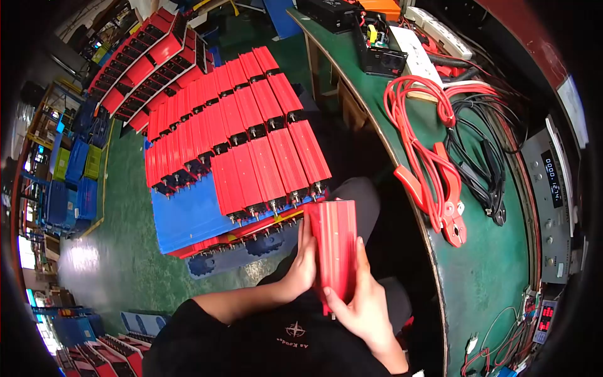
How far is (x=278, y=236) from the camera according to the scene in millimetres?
1091

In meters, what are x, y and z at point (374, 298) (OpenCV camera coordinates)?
(0.118, 0.167, 0.250)

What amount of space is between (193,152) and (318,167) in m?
0.44

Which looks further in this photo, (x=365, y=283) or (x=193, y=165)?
(x=193, y=165)

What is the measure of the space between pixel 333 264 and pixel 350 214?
3.63 inches

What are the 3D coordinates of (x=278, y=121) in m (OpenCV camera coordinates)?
(-0.066, -0.237, 0.621)

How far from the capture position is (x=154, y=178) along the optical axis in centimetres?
62.0

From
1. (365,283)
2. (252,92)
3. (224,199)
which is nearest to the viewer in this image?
(365,283)

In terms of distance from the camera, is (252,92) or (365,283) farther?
(252,92)

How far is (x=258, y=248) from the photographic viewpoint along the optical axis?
3.327 feet

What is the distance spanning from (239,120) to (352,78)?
0.40m

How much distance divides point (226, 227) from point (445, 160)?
713 millimetres

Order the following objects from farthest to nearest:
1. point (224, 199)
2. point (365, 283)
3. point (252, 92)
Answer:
1. point (252, 92)
2. point (224, 199)
3. point (365, 283)

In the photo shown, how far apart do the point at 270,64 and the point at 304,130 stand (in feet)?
1.16

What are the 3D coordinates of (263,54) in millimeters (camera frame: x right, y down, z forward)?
(-146, -576, 658)

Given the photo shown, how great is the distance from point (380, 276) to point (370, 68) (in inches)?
40.82

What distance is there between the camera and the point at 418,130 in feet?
1.14

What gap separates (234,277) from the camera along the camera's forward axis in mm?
1063

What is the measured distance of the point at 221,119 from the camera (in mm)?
621

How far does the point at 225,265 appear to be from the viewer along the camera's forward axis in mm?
1026

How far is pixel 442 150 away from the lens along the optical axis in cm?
30.0

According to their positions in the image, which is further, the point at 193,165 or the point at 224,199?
the point at 193,165

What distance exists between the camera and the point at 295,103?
0.58 meters
